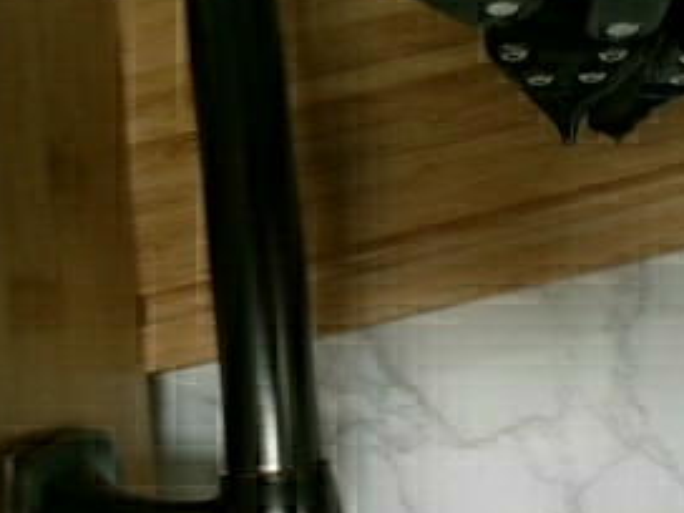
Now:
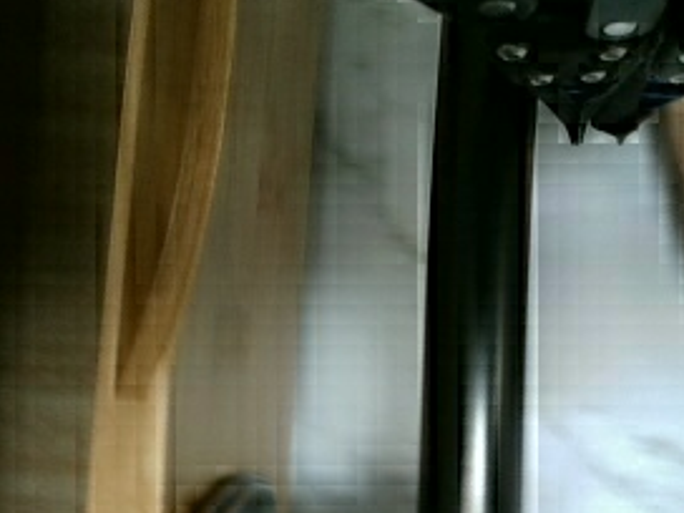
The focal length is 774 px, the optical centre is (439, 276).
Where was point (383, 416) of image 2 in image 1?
out of view
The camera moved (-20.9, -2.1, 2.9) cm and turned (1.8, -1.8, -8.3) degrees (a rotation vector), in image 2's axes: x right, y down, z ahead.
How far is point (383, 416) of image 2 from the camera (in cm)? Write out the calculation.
In image 1: out of view, so can't triangulate
Estimated depth ≈ 22.4 cm
